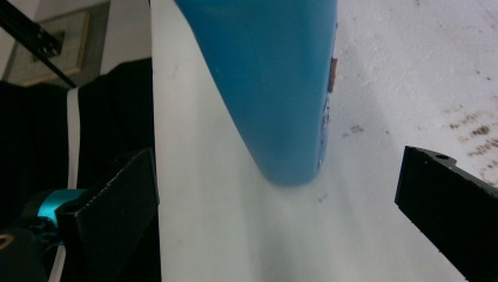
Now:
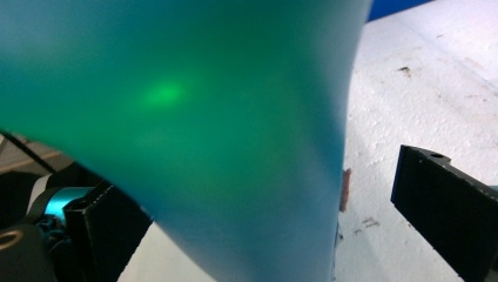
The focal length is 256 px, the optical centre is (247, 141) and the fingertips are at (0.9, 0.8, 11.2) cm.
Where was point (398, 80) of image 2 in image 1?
[407, 8]
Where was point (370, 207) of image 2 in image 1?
[359, 118]
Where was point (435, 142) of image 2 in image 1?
[424, 68]
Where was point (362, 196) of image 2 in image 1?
[353, 110]
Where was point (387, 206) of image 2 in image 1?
[372, 117]
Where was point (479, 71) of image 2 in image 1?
[486, 1]
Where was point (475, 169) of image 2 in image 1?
[450, 92]
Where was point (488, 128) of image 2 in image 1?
[474, 57]
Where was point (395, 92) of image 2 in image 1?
[401, 19]
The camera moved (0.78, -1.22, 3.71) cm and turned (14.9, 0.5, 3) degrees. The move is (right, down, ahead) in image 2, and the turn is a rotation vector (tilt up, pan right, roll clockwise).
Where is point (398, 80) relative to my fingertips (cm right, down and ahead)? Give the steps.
Same point in image 1: (407, 8)
Lens distortion: small
With the camera's turn undone = (407, 8) rotated by (-14.9, -0.5, -3) degrees = (384, 77)
Shift in x = 384 - 398 = -14 px
Pixels from centre = 384 - 247 = 137 px
Depth = (focal length * move right - pixels from centre * move ahead) / shift = (256 * 0.78 - 137 * 3.71) / (-14) = (199.68 - 508.27) / (-14) = -308.59 / (-14) = 22.0 cm
Right of the camera = (x - centre x) * depth / focal length = (398 - 247) * 22.0 / 256 = 13.0 cm
Down from the camera = (y - centre y) * depth / focal length = (80 - 141) * 22.0 / 256 = -5.2 cm
Offset = (right, down, depth) - fingertips = (13.0, -5.2, 22.0) - (0.9, 0.8, 11.2) = (12.1, -6.0, 10.8) cm
Between the fingers? no
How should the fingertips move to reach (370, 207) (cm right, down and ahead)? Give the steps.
Same point in image 1: (359, 118)
Lens distortion: small
With the camera's turn undone = (359, 118) rotated by (-14.9, -0.5, -3) degrees = (358, 179)
Shift in y = 179 - 207 = -28 px
Pixels from centre = 179 - 141 = 38 px
Depth = (focal length * move down - pixels from centre * move ahead) / shift = (256 * (-1.22) - 38 * 3.71) / (-28) = (-312.32 - 140.98) / (-28) = -453.3 / (-28) = 16.2 cm
Right of the camera = (x - centre x) * depth / focal length = (370 - 247) * 16.2 / 256 = 7.8 cm
Down from the camera = (y - centre y) * depth / focal length = (207 - 141) * 16.2 / 256 = 4.2 cm
Offset = (right, down, depth) - fingertips = (7.8, 4.2, 16.2) - (0.9, 0.8, 11.2) = (6.9, 3.4, 5.0) cm
Between the fingers? no
